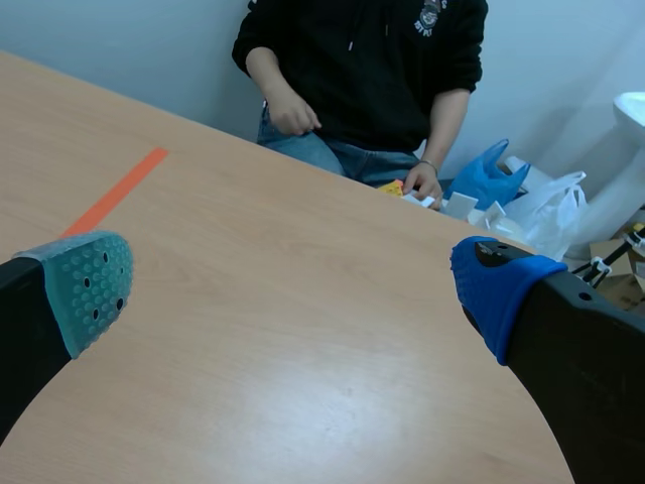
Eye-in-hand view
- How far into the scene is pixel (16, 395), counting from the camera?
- Roughly 0.082 m
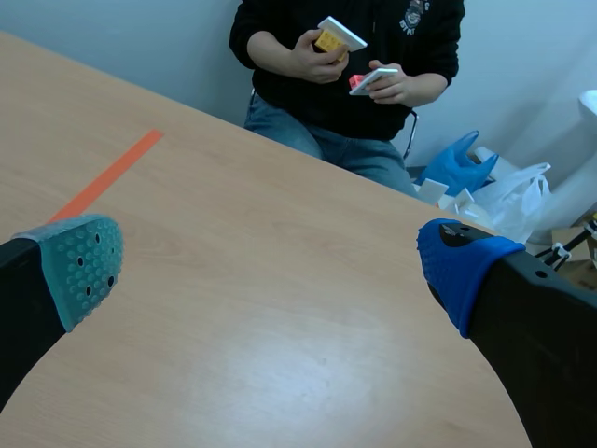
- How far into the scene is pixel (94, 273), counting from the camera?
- Roughly 0.100 m
